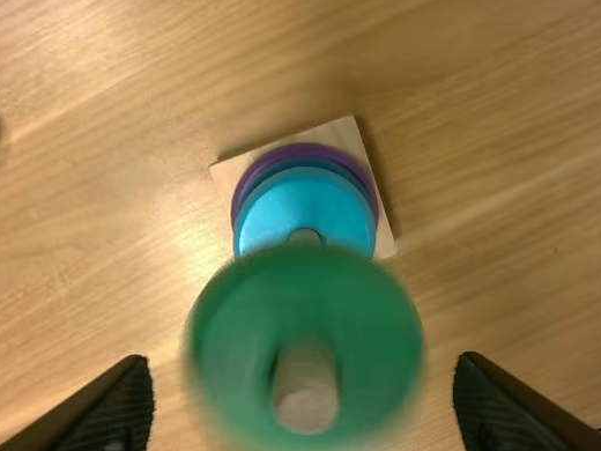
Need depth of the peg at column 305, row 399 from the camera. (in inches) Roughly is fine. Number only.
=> 4
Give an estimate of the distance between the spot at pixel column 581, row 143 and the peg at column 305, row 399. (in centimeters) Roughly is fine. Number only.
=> 25
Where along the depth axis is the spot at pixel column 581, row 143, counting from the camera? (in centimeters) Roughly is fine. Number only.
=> 26
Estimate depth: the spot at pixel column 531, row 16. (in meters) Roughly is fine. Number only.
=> 0.24
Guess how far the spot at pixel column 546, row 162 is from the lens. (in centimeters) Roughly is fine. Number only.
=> 27
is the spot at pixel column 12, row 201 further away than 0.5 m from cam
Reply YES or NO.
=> NO
